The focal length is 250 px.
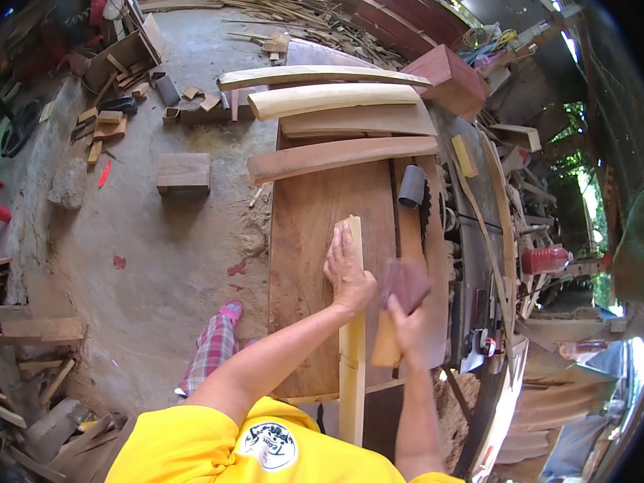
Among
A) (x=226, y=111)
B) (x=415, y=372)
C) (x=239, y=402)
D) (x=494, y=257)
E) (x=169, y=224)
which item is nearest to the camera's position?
(x=239, y=402)

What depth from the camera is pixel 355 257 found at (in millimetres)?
416

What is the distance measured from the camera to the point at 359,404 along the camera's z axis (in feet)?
1.26

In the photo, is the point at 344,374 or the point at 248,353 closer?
the point at 248,353

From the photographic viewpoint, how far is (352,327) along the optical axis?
0.42m

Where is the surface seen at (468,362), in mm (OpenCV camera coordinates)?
(544, 434, 706)

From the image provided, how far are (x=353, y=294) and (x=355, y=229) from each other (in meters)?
0.12

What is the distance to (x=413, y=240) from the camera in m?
0.59

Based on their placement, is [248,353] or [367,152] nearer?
[248,353]

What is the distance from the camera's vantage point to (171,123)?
1.21 metres

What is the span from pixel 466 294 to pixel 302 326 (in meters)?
0.68

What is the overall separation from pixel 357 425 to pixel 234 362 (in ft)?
0.97

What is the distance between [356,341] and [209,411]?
29.3cm

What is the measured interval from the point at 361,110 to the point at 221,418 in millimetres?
665

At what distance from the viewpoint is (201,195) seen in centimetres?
120.5

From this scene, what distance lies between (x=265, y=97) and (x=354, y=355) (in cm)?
52.2

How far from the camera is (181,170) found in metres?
1.03

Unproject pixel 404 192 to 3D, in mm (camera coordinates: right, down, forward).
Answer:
(202, -120, 572)

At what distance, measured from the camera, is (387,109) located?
61.0cm

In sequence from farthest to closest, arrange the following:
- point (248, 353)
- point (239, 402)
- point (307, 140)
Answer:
1. point (307, 140)
2. point (248, 353)
3. point (239, 402)

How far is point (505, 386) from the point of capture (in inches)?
40.46

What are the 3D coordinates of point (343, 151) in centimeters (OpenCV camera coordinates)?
(4.7, -19.3, 50.6)
